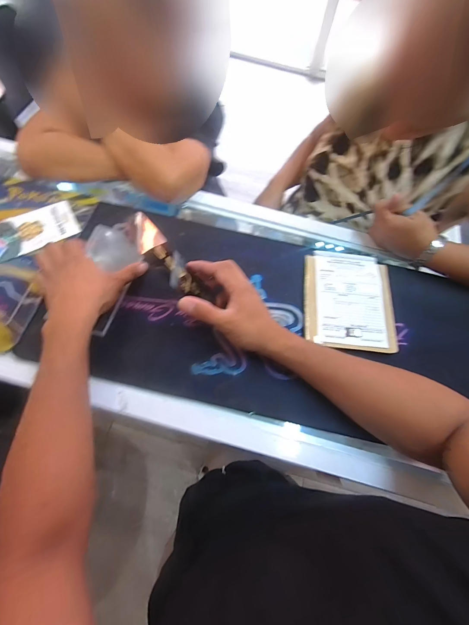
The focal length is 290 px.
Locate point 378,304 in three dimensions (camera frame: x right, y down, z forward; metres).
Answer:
(0.230, -0.013, 0.459)

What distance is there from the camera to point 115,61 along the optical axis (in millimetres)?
467

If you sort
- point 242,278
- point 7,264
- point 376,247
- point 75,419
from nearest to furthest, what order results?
point 75,419
point 242,278
point 7,264
point 376,247

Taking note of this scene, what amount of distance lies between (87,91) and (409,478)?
754 millimetres

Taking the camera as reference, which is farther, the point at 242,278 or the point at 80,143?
the point at 80,143

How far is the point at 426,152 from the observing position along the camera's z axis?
1.630ft

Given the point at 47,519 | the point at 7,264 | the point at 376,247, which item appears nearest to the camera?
the point at 47,519

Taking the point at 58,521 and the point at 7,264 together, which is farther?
the point at 7,264

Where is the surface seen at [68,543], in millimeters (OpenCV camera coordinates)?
(-148, 207, 258)

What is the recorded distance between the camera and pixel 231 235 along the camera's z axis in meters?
0.523

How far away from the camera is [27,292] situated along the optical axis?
43.1cm

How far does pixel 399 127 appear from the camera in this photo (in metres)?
0.534

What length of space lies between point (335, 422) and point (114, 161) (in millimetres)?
557

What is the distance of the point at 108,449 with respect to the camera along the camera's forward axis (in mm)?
1250

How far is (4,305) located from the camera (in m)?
0.421

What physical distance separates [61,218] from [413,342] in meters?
0.617

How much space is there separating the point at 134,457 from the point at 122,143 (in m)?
1.236

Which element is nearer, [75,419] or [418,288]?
[75,419]

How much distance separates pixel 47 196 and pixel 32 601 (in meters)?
0.549

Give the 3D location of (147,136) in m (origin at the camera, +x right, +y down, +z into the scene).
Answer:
(-0.163, -0.332, 0.543)

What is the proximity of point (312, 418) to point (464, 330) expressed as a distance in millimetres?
295

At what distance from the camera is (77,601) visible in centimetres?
23.5

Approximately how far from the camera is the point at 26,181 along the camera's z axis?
51.3cm
